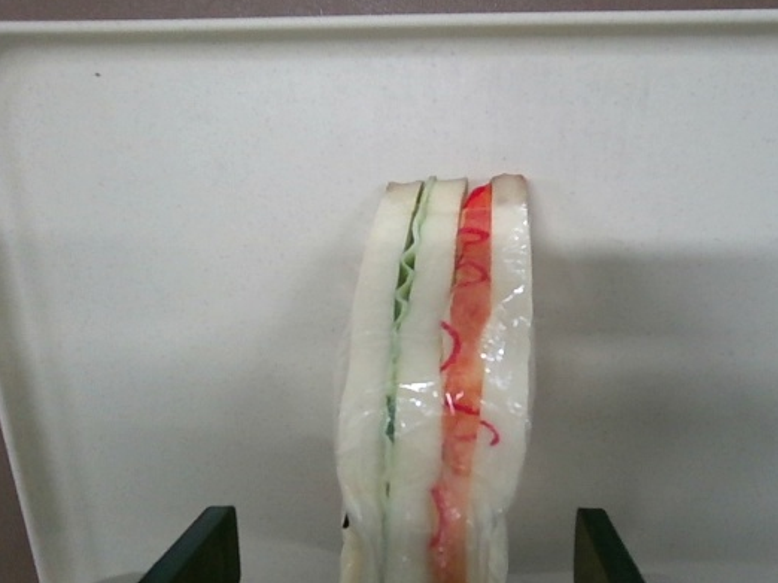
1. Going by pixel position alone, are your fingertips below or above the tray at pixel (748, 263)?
below
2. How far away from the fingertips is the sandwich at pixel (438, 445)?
4.3 cm
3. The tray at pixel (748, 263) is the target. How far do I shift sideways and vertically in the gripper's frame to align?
11.2 cm to the right; 6.9 cm up
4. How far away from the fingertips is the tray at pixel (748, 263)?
13.9 cm
